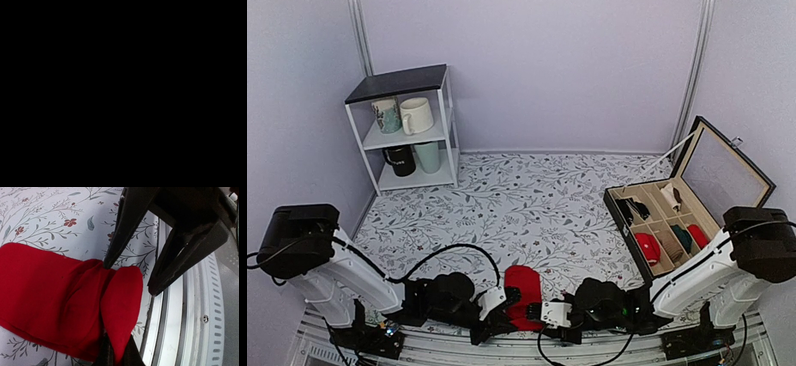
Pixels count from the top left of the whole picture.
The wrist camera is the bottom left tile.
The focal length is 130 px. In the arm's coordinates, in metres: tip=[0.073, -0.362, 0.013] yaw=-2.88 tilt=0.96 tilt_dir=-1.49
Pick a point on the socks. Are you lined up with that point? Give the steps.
Socks: at (56, 299)
Going straight down, the gripper lands at: (118, 339)
Gap right in the picture ≈ -0.053 m
Gap up in the picture ≈ 0.030 m
Picture right, in the arm's axes = (cos(yaw), sin(yaw)) = (cos(-2.88), sin(-2.88)) = (-0.966, -0.259)
Picture up, in the arm's axes = (-sin(yaw), cos(yaw)) = (0.259, -0.966)
Move = gap right × picture right + gap up × picture up = -0.053 × (-0.966, -0.259) + 0.030 × (0.259, -0.966) = (0.059, -0.015) m
New position = tip + move = (0.073, -0.362) + (0.059, -0.015) = (0.132, -0.377) m
Distance to move = √(0.059² + (-0.015)²) = 0.061 m
Lined up (within 0.02 m)? 0.061 ≥ 0.02, so no
